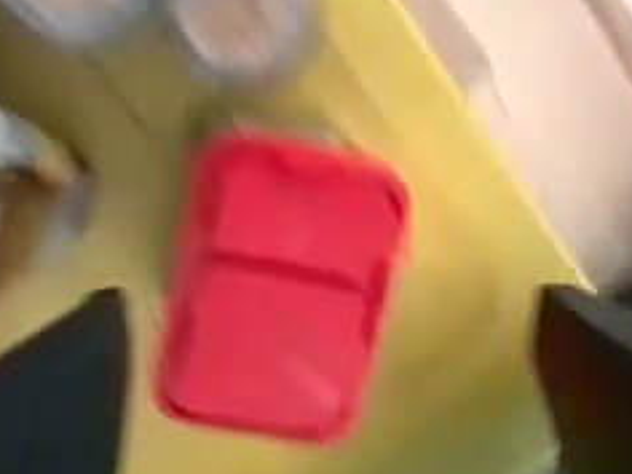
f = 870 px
Query: The spot at (523, 188) from the red spice can near (282, 279), distance?
(A) 12 centimetres (B) 17 centimetres
Result: A
Query: The spot at (87, 124) from the spot at (528, 178), distance?
(A) 55 centimetres (B) 27 centimetres (C) 14 centimetres
Result: C
Query: The spot at (100, 269) from the spot at (539, 210), distance?
(A) 6 centimetres (B) 1 centimetre (C) 3 centimetres (D) 14 centimetres
Result: D
Query: The spot at (395, 12) from the spot at (140, 400), distance?
(A) 21 centimetres (B) 48 centimetres (C) 14 centimetres (D) 32 centimetres
Result: C
